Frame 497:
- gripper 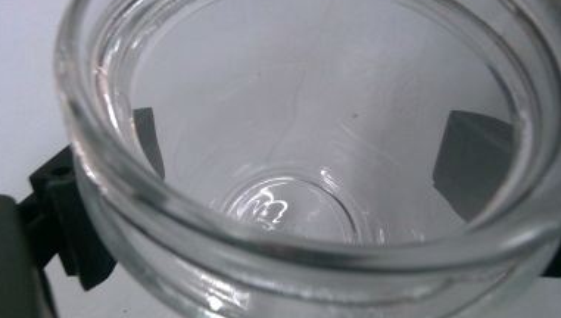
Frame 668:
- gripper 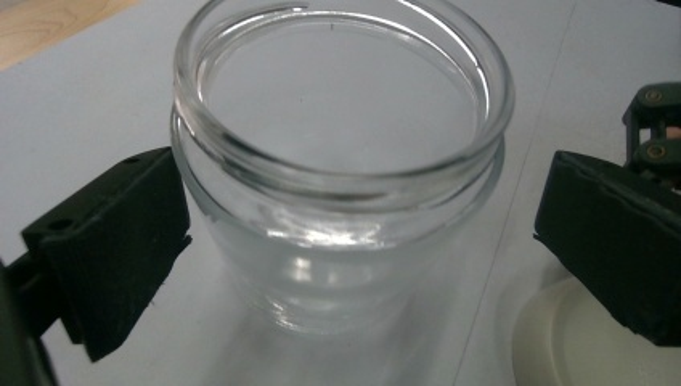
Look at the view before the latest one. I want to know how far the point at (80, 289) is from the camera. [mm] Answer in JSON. {"answer_mm": 164}
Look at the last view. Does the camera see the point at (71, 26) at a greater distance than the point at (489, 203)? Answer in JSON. {"answer": true}
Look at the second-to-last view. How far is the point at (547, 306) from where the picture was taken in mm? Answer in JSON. {"answer_mm": 183}
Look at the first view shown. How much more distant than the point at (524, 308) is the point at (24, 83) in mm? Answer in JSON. {"answer_mm": 41}
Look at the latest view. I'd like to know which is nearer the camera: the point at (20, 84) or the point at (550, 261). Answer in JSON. {"answer": "point at (550, 261)"}
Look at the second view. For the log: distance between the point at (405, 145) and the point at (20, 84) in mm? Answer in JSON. {"answer_mm": 232}
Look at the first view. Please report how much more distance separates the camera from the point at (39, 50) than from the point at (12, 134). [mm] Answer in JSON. {"answer_mm": 36}
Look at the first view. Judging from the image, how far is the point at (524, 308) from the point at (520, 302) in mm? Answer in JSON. {"answer_mm": 3}
